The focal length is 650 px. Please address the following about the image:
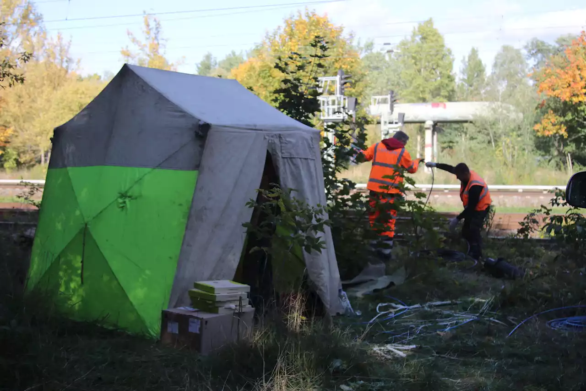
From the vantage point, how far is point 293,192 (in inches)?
257

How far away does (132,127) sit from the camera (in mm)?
6250

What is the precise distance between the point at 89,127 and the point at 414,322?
3866mm

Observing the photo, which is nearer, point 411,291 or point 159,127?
point 159,127

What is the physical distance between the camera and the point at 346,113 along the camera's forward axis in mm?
8961

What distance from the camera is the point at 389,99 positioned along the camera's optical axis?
1467 inches

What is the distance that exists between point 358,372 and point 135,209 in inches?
95.9

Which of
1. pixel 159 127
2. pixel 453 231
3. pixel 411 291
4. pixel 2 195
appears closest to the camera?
pixel 159 127

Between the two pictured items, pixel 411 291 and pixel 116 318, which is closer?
pixel 116 318

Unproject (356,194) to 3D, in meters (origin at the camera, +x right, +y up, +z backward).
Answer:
(0.85, 0.01, -8.61)

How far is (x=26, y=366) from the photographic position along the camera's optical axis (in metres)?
4.12

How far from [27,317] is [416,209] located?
16.4 feet

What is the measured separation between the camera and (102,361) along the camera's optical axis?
184 inches

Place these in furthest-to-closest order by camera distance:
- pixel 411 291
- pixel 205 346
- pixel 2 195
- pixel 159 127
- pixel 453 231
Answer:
pixel 2 195
pixel 453 231
pixel 411 291
pixel 159 127
pixel 205 346

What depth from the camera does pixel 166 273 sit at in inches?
217

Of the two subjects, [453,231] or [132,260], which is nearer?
[132,260]

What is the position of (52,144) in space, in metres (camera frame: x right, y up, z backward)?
(-2.63, 0.56, -7.12)

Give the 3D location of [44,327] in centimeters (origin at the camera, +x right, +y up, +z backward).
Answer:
(-190, -101, -498)

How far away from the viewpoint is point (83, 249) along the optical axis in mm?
5898

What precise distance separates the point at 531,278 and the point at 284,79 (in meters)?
4.13

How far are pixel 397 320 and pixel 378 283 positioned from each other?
148 cm

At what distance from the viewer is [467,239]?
994cm

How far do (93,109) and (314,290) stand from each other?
2.92m
